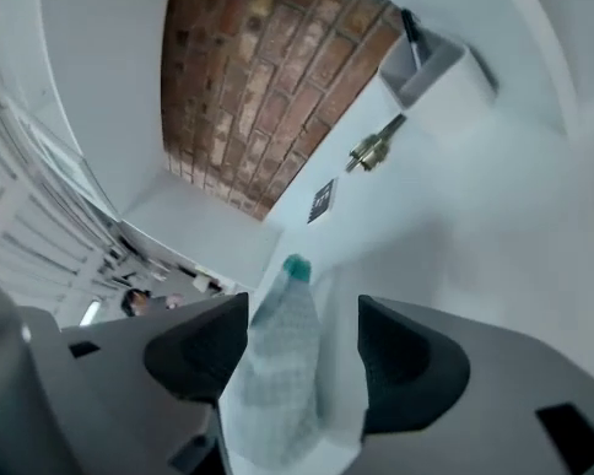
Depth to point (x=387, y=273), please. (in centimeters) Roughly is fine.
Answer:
18 centimeters
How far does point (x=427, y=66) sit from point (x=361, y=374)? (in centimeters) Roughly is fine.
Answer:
32 centimeters
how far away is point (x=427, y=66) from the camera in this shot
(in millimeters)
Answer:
120 millimeters
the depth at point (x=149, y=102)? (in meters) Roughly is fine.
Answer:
0.30 meters
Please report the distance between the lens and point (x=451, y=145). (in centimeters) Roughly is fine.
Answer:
14 centimeters
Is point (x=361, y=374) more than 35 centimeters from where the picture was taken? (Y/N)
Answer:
N
